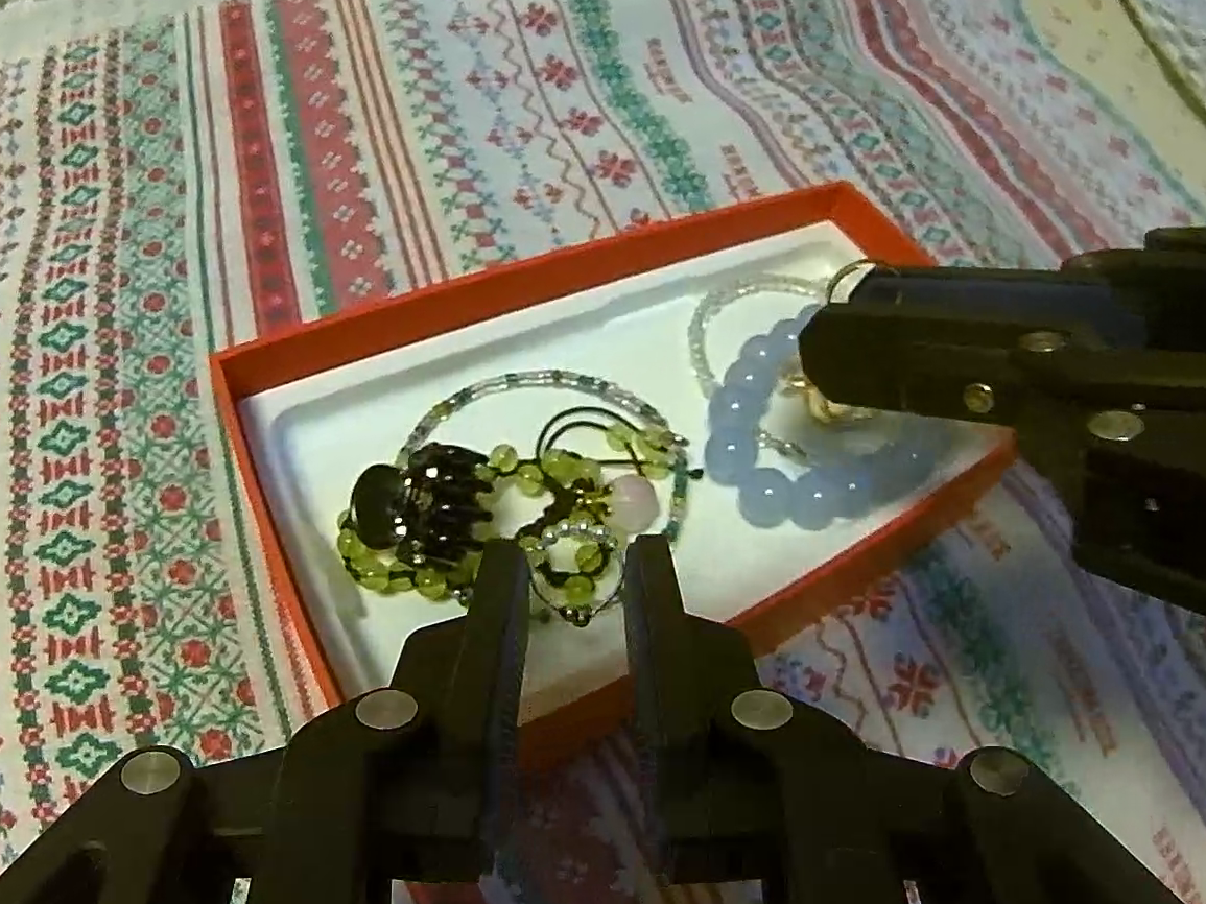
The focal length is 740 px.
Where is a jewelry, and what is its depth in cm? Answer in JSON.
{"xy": [418, 522], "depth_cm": 14.3}
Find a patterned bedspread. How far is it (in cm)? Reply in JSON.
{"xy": [6, 569], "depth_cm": 15.3}
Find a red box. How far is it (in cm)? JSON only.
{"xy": [360, 333], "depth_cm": 16.8}
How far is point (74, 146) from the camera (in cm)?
25.8
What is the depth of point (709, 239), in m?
0.204
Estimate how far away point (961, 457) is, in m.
0.172
